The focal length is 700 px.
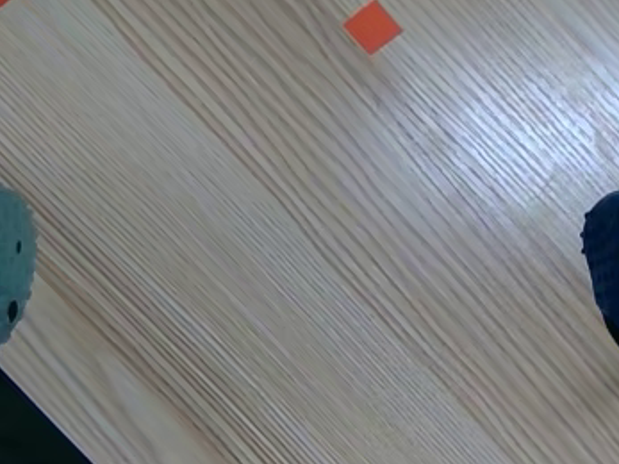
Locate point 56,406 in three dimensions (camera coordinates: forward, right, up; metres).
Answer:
(0.287, -0.099, -0.068)

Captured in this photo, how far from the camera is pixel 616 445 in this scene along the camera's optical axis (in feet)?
1.028

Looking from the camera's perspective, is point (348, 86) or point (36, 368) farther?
point (348, 86)

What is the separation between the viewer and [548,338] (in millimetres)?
313

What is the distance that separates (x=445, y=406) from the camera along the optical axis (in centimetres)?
30.5

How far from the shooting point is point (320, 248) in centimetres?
30.3

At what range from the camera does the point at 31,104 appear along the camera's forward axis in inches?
11.52

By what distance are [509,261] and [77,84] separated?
0.202 meters

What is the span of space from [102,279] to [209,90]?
3.55 inches

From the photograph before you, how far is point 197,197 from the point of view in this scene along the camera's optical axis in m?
0.298

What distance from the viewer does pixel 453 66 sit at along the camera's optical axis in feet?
1.035

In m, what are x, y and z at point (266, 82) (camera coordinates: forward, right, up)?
(0.305, -0.018, 0.065)

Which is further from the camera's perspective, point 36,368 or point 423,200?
point 423,200

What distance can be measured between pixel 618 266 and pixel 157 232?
0.222 meters

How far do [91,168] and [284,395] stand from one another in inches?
4.84

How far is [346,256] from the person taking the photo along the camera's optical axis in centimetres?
30.4

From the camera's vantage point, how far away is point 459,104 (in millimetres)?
315

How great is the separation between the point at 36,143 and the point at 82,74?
0.034 meters

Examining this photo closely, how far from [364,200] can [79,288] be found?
0.123 metres

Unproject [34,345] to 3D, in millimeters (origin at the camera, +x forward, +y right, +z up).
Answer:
(288, -108, -44)

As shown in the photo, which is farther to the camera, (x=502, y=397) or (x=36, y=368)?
(x=502, y=397)
